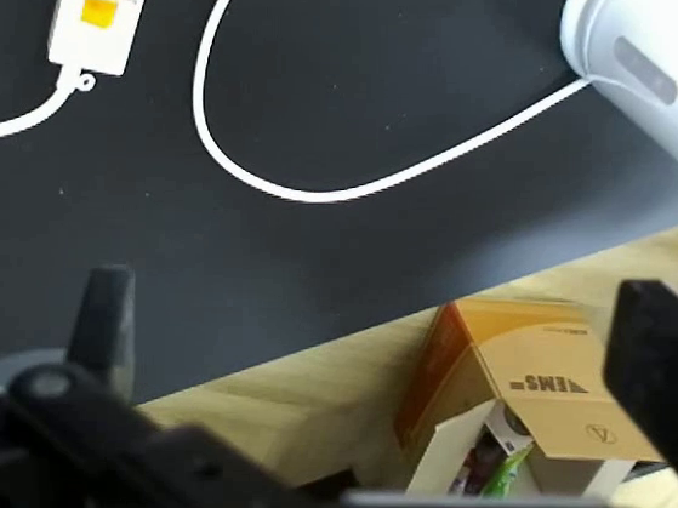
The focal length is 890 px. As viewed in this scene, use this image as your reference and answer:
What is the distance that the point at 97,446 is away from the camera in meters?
0.097

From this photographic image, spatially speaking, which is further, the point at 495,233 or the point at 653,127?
the point at 495,233

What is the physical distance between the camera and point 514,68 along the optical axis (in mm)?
683

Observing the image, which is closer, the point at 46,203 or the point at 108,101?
the point at 108,101

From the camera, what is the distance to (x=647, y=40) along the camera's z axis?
579mm

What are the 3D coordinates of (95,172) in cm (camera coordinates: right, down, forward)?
(-18.3, -6.1, 64.9)

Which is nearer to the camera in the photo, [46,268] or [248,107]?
[248,107]

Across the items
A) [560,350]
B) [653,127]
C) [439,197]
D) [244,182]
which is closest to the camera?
[653,127]

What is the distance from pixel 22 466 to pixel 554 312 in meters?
1.914

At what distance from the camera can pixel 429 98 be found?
68.1cm

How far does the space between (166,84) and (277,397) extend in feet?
4.647

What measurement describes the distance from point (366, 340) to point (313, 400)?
0.202 meters

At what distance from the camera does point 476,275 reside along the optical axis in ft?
2.694

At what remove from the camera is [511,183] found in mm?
758

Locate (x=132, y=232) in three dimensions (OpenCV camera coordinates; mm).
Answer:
(-164, -17, 693)

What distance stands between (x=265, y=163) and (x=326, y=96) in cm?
7.1

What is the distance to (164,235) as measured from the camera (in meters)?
0.705

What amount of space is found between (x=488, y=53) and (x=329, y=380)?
137.6 cm

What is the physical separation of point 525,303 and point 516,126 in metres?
1.275

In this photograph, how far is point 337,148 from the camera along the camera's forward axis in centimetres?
69.0

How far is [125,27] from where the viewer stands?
0.540 metres

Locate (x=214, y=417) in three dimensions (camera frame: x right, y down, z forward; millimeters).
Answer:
(-277, 359, 1957)

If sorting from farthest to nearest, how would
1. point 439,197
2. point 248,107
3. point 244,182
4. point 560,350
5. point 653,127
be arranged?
point 560,350
point 439,197
point 244,182
point 248,107
point 653,127
